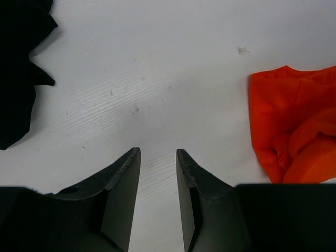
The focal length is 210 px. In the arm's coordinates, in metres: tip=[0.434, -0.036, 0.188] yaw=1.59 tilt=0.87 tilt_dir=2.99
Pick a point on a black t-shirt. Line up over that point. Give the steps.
Black t-shirt: at (15, 79)
Spot straight below the gripper: (141, 137)
Offset right in the image ~ -0.150 m
Offset up in the image ~ 0.072 m
Image right, in the arm's axes = (cos(yaw), sin(yaw)) = (cos(1.59), sin(1.59)) = (-0.019, 1.000)
Image up, in the arm's axes = (-sin(yaw), cos(yaw)) = (-1.000, -0.019)
Move = offset right * image right + offset up * image up = -0.150 * (-0.019, 1.000) + 0.072 * (-1.000, -0.019) = (-0.069, -0.151) m
Goal = tip + move = (0.434, -0.036) + (-0.069, -0.151) = (0.365, -0.187) m
Distance to move = sqrt((-0.069)**2 + (-0.151)**2) = 0.166 m
Lined up before moving (within 0.02 m)? 0.166 >= 0.02, so no
